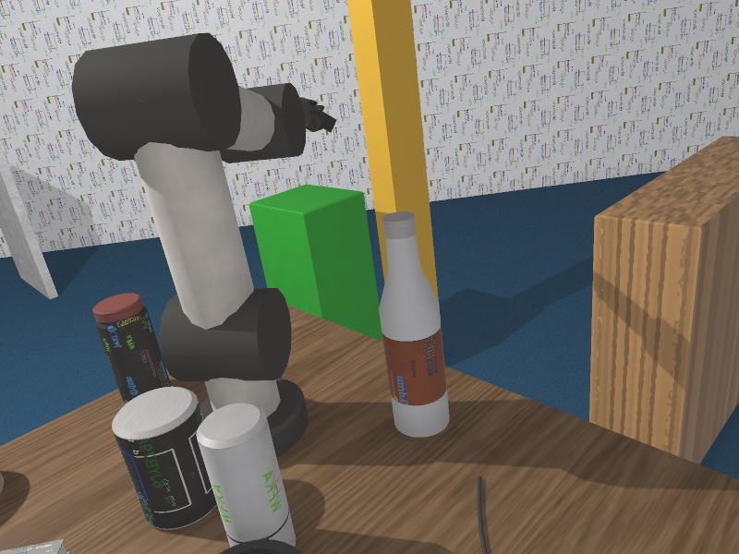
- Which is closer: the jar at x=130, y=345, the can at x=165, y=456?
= can
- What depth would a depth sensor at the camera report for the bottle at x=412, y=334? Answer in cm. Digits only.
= 53.9
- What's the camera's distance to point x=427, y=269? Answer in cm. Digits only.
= 180.7
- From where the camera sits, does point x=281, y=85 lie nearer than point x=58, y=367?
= yes
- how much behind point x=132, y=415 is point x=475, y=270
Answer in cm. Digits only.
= 204.4
